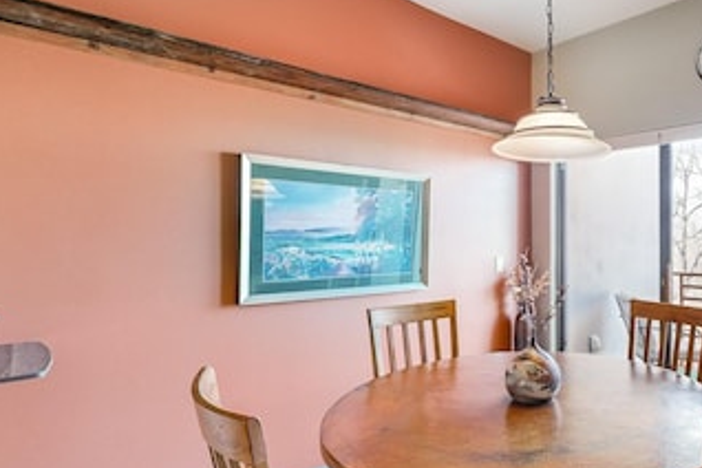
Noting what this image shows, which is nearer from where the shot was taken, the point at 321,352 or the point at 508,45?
the point at 321,352

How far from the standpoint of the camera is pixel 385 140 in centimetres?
312

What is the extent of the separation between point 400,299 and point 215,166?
1254 millimetres

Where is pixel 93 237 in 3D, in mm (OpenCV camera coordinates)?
(-963, 26, 2408)

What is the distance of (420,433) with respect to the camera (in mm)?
1374

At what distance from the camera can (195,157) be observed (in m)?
2.61

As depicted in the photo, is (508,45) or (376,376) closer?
(376,376)

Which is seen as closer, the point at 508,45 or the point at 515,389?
the point at 515,389

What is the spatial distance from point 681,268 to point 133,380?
10.5 feet

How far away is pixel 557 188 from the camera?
3727mm

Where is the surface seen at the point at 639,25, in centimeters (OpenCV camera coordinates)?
(192, -139, 311)

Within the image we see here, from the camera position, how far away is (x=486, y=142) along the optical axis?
357cm

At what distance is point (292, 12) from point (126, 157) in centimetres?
112

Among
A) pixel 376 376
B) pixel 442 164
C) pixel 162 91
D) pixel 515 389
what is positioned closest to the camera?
pixel 515 389

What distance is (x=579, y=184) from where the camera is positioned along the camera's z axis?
12.2 ft

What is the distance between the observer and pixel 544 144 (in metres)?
1.78

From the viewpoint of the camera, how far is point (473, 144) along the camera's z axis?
3.50 meters

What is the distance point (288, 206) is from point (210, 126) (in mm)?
490

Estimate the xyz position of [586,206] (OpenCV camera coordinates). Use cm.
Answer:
(186, -22, 371)

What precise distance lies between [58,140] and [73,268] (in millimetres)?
498

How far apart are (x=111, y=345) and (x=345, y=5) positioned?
2.08m

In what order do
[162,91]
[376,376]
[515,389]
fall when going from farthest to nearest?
[162,91]
[376,376]
[515,389]

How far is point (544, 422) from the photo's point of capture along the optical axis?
1.37 m
